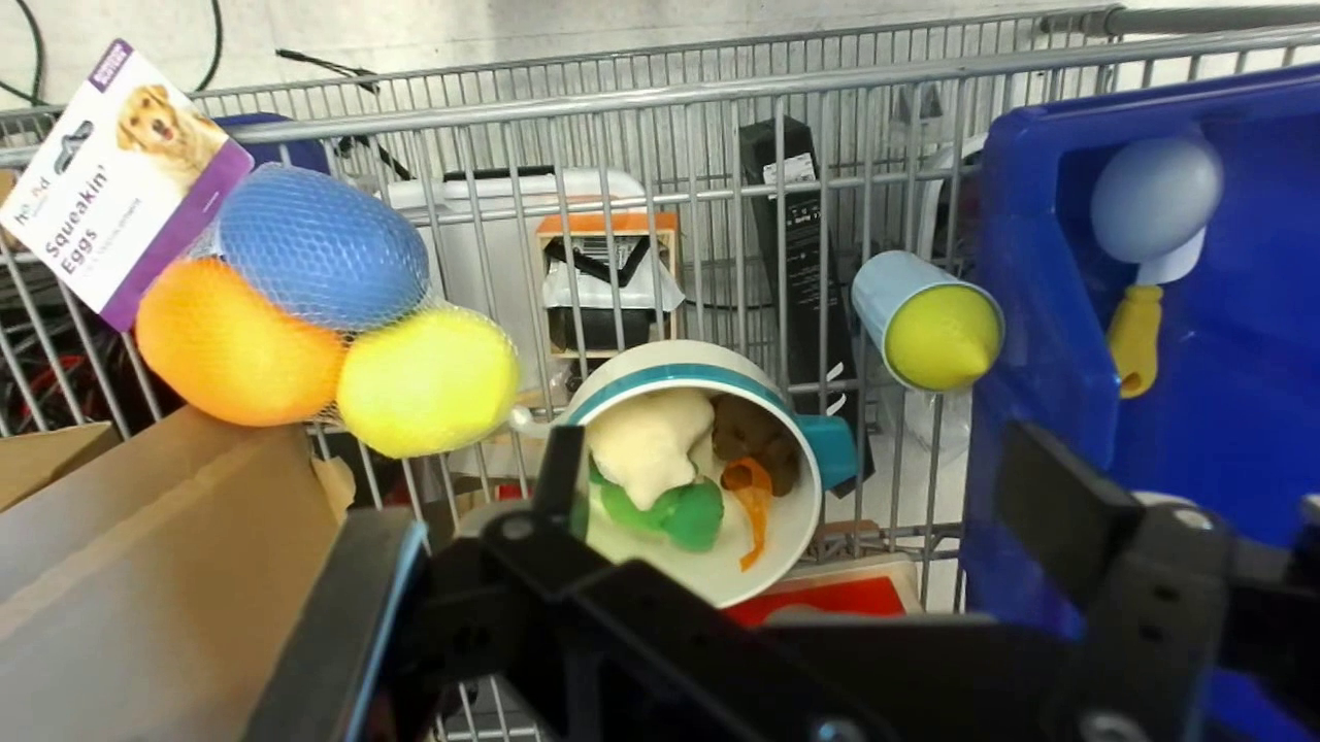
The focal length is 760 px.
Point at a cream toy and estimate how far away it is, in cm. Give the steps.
Location: (644, 434)
Opposite edges: (602, 475), (712, 407)
Size in the image = √((712 − 602)² + (475 − 407)²) = 129 px
Physical size ≈ 6.2 cm
Depth = focal length × physical size / size in the image = 760 × 6.2 / 129 = 36.5 cm
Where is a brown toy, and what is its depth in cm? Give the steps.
Location: (749, 434)
Opposite edges: (715, 415), (798, 472)
Size in the image = √((798 − 715)² + (472 − 415)²) = 101 px
Physical size ≈ 4.9 cm
Depth = focal length × physical size / size in the image = 760 × 4.9 / 101 = 36.9 cm
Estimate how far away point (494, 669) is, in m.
0.116
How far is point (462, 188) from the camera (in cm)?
74.1
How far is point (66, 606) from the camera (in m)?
0.283
